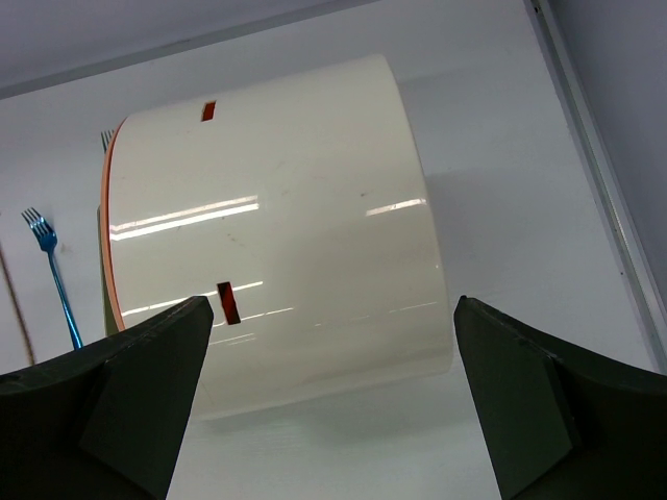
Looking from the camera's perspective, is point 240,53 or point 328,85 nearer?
point 328,85

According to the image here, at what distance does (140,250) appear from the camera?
0.20 meters

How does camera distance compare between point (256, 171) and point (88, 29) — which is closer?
point (256, 171)

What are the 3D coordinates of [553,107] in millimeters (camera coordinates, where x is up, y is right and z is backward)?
(155, 247, -449)

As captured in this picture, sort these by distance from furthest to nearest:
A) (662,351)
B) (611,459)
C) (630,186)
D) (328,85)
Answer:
(630,186) > (662,351) > (328,85) > (611,459)

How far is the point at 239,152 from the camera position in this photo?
21.4 cm

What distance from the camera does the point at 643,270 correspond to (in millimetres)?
407

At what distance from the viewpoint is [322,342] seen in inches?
7.83

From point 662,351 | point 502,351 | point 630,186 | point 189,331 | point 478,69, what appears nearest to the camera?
point 502,351

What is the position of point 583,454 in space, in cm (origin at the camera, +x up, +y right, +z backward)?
(-3.7, 4.5, -7.2)

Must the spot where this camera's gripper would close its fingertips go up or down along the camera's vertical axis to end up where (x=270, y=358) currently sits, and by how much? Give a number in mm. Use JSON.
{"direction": "down", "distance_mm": 34}

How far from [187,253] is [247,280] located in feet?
0.11

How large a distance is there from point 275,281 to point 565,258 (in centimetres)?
33.6

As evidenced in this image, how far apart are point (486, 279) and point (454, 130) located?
0.565 feet

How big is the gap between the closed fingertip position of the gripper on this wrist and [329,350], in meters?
0.06

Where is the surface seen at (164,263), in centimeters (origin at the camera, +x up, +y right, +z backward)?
(-0.7, -8.1, -20.1)

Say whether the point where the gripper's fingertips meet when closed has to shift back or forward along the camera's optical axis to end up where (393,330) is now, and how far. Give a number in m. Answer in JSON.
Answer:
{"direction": "forward", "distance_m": 0.048}

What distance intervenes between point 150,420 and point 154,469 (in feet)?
0.04

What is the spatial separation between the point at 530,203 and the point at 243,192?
13.27 inches

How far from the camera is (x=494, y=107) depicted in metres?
0.46

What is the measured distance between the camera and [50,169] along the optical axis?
54.7 centimetres

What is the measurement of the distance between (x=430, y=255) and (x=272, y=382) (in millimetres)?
102

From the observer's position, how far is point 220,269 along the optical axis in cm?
19.8

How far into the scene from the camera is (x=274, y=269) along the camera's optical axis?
0.20 m

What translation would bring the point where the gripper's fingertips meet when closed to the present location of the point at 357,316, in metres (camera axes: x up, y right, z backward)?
(-0.011, 0.013, -0.045)

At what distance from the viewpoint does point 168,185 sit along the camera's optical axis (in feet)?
0.69

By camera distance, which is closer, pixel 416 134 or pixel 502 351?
pixel 502 351
